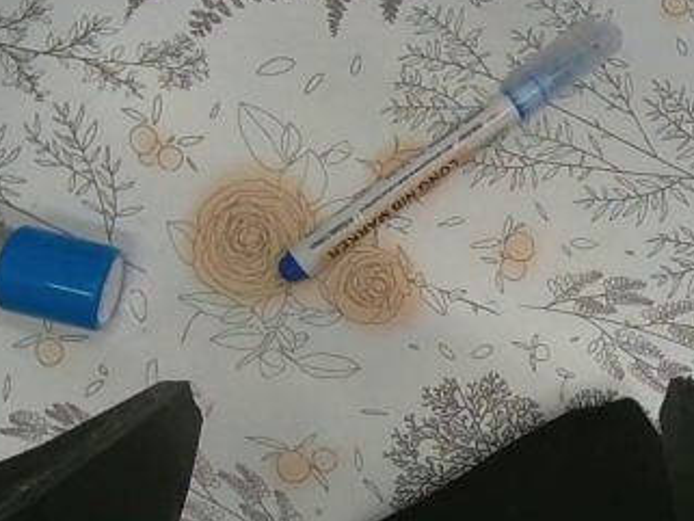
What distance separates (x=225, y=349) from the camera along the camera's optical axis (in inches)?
11.37

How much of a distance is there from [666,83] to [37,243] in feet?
0.686

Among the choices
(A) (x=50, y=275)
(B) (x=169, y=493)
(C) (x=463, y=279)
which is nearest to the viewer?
(B) (x=169, y=493)

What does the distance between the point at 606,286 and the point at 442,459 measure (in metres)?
0.081

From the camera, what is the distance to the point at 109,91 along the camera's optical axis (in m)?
0.288

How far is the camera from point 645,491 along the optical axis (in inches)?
10.67

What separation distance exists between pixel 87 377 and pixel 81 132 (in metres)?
0.081

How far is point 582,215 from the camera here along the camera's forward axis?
0.925 ft

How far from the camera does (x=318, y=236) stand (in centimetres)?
27.6

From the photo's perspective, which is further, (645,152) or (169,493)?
(645,152)

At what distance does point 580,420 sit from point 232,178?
0.460ft

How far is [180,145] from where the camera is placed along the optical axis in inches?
11.33

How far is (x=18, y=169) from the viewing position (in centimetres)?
29.0

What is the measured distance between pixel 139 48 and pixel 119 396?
0.115 m

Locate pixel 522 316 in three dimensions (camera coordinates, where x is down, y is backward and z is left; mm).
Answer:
(19, -284, -60)

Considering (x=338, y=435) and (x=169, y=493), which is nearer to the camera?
(x=169, y=493)

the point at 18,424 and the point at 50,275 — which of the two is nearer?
the point at 50,275

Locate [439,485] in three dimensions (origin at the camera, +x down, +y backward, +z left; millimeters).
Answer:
(77, -287, -32)

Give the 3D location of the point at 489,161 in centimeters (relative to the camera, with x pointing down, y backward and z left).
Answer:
(-3.3, -28.3, -4.8)

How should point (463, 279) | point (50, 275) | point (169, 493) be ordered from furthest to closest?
point (463, 279) > point (50, 275) > point (169, 493)

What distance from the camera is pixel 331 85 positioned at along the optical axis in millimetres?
285

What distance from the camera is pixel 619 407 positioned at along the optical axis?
0.273 meters

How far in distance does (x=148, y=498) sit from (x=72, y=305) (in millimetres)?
151
